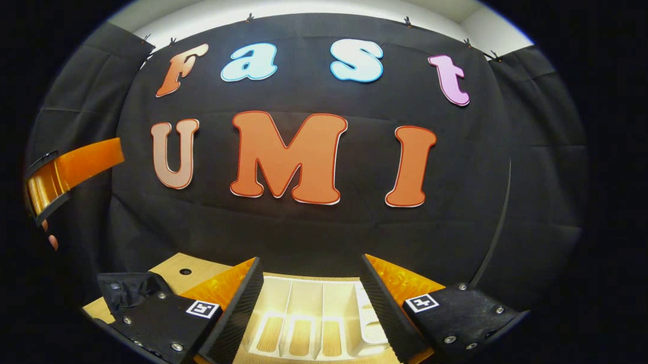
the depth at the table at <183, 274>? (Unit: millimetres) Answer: About 531 millimetres.
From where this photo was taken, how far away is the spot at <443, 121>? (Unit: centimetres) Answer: About 53.4 centimetres.
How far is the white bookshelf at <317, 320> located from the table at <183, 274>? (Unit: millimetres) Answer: About 556 millimetres.
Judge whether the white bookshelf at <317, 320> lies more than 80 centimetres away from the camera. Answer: No.
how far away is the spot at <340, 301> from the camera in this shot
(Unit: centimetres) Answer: About 43.5 centimetres.
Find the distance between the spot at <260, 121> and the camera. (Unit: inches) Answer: About 21.6 inches.
